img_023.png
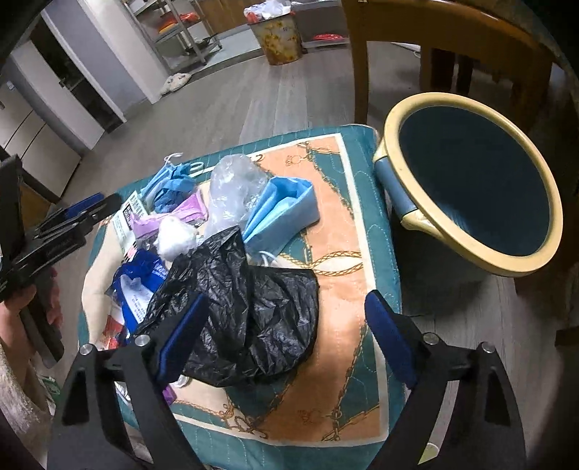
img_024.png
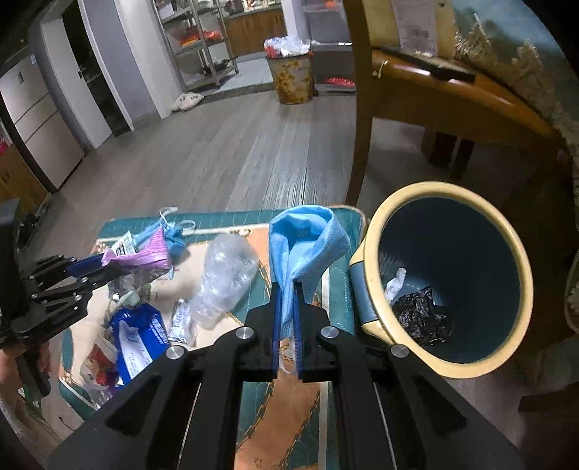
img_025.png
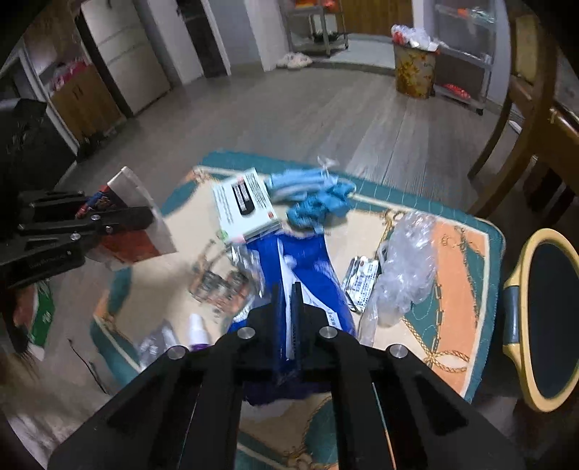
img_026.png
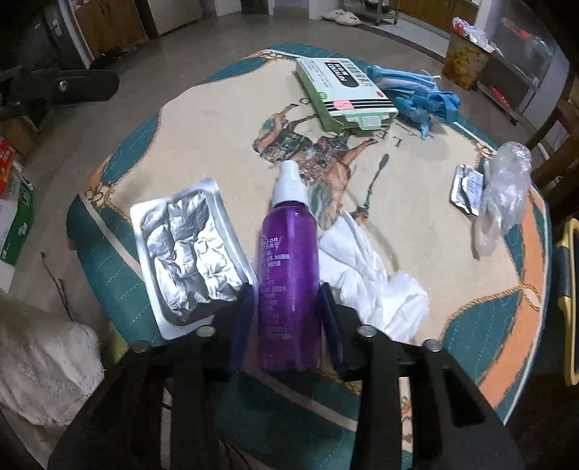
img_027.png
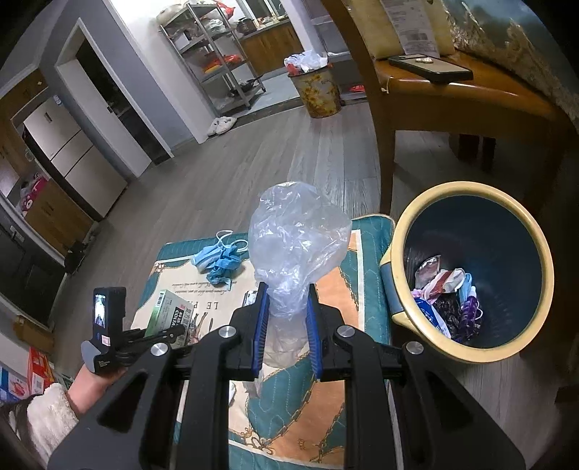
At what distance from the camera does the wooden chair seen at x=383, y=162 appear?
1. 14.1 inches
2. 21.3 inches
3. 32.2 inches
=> 1. 14.1 inches
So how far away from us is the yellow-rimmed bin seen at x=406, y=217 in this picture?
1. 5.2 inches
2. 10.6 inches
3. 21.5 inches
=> 2. 10.6 inches
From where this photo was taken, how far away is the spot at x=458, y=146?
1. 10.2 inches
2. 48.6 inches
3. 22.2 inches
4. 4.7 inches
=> 3. 22.2 inches
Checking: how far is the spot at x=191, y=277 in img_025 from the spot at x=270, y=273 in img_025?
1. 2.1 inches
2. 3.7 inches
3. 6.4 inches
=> 3. 6.4 inches
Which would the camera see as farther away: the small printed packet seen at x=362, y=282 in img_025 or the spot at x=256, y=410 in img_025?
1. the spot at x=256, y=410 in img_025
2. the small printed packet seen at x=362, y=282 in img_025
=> 2. the small printed packet seen at x=362, y=282 in img_025
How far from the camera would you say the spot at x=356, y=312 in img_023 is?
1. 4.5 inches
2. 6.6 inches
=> 2. 6.6 inches
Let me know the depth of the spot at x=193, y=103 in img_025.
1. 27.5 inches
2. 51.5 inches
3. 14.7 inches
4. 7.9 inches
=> 2. 51.5 inches
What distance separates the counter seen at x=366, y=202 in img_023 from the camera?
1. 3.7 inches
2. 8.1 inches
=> 2. 8.1 inches
